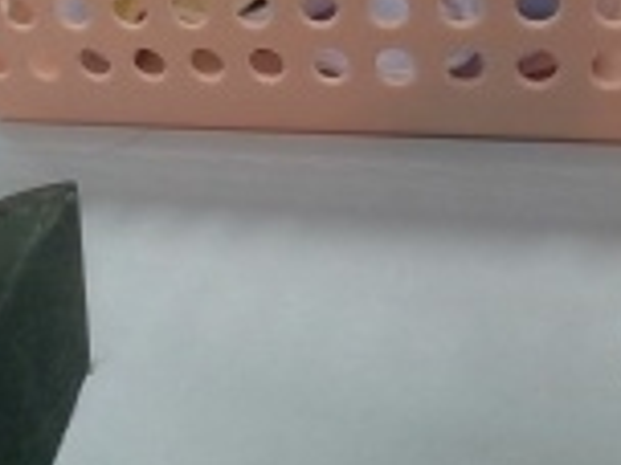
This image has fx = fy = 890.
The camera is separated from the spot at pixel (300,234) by 8 inches.
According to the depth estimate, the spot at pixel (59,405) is 3 inches from the camera.
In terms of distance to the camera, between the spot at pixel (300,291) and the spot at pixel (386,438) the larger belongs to the spot at pixel (300,291).
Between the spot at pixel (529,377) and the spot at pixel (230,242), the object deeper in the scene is the spot at pixel (230,242).
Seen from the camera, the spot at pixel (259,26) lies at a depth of 8 inches.
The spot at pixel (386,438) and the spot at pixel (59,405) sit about 3 inches from each other.
